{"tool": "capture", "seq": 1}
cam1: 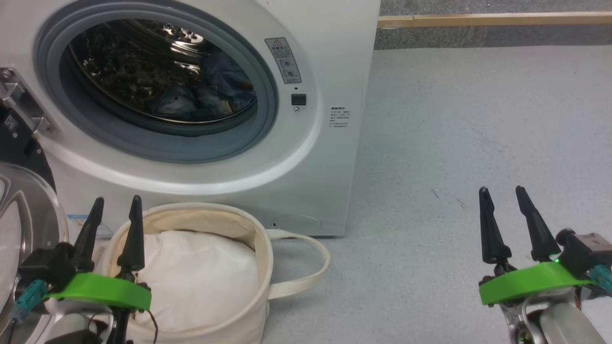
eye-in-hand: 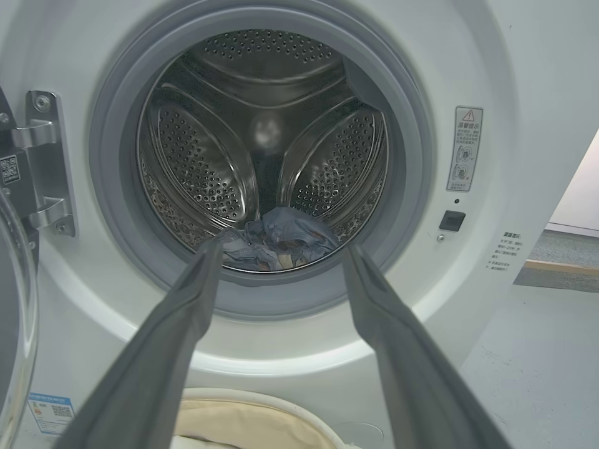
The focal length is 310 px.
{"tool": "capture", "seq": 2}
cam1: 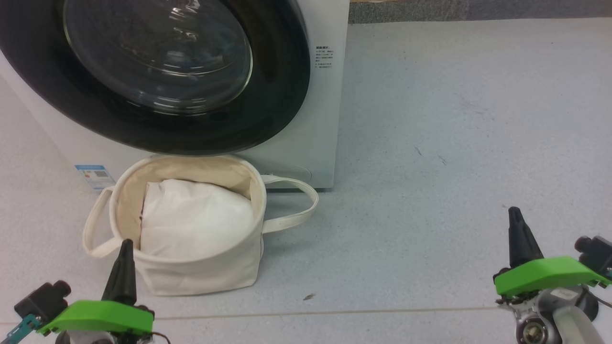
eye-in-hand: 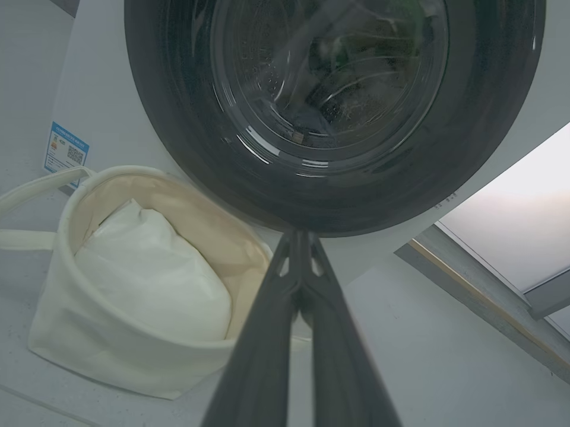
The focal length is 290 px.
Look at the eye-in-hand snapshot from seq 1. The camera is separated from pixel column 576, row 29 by 23.1 centimetres.
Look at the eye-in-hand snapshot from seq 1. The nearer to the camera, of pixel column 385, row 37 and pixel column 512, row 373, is pixel column 385, row 37.
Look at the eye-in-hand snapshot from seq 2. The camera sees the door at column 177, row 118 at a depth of 41.4 centimetres.
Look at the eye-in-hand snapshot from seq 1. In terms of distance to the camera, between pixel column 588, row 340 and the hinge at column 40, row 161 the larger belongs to pixel column 588, row 340.
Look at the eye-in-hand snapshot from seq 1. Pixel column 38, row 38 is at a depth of 21.5 centimetres.
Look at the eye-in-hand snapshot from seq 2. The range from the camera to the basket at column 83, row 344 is 36.6 centimetres.
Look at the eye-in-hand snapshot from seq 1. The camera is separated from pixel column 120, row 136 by 26.6 centimetres.
